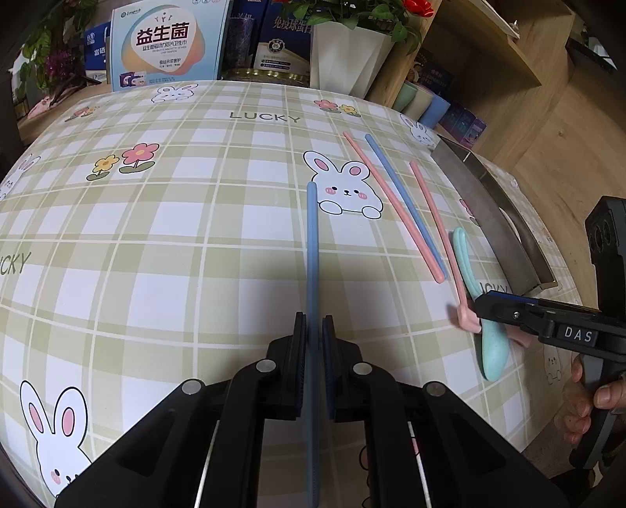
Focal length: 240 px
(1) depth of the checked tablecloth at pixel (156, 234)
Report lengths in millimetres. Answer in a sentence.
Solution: In this image, the depth of the checked tablecloth at pixel (156, 234) is roughly 137 mm.
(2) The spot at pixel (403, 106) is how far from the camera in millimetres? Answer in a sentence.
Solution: The estimated depth of the spot at pixel (403, 106) from the camera is 442 mm.
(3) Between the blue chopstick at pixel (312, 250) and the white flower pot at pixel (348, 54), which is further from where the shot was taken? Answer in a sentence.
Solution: Given the white flower pot at pixel (348, 54) and the blue chopstick at pixel (312, 250), the farther one from the lens is the white flower pot.
